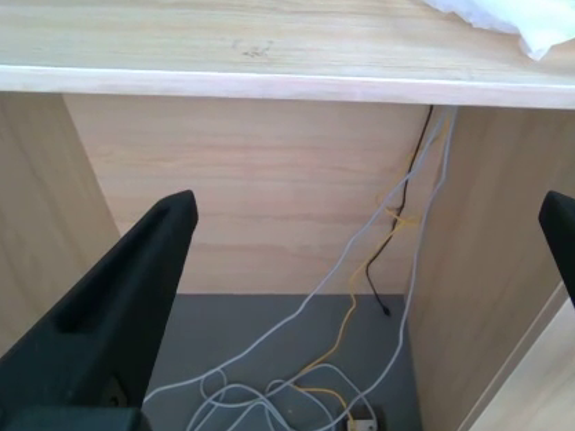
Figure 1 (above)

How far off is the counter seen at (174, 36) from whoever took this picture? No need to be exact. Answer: 364 mm
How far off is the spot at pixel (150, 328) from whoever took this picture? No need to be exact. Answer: 107 mm
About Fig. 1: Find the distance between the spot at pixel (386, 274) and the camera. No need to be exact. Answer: 1275 mm
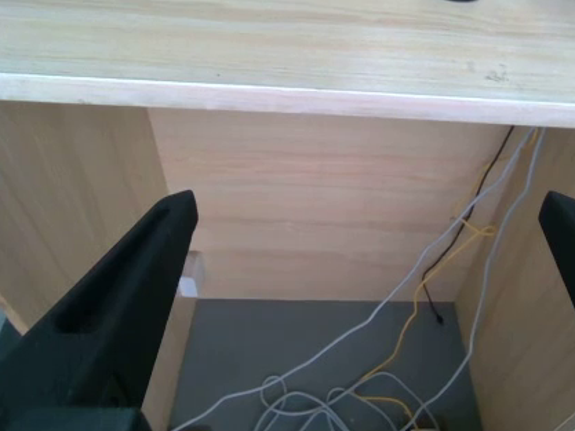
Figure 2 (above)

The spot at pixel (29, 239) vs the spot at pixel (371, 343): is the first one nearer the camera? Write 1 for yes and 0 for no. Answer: 1
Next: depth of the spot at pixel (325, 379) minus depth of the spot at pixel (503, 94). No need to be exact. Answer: 905 mm
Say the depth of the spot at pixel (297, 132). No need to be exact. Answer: 938 mm
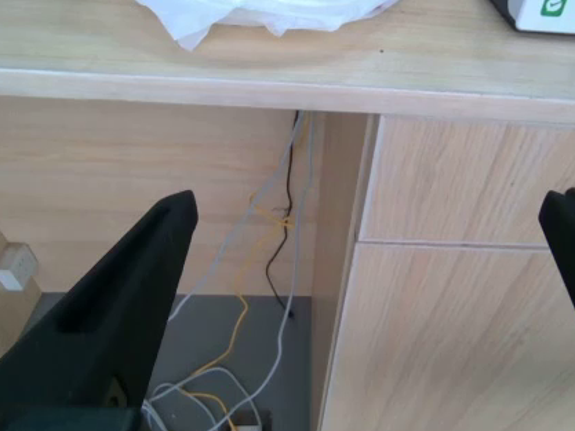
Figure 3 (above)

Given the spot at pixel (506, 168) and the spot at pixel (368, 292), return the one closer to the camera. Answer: the spot at pixel (506, 168)
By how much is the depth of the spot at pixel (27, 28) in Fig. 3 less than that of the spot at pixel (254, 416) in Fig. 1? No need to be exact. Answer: 791 mm
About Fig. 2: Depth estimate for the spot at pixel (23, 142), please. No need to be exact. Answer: 560 mm
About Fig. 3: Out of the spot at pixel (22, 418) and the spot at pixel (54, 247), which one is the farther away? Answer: the spot at pixel (54, 247)
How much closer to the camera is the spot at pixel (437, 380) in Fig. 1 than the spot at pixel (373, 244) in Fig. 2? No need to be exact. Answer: 185 mm
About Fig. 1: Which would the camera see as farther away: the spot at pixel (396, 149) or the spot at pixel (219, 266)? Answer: the spot at pixel (219, 266)
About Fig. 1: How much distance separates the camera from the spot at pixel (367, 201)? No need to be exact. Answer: 1093 mm
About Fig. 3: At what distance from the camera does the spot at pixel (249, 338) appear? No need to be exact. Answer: 1260 mm
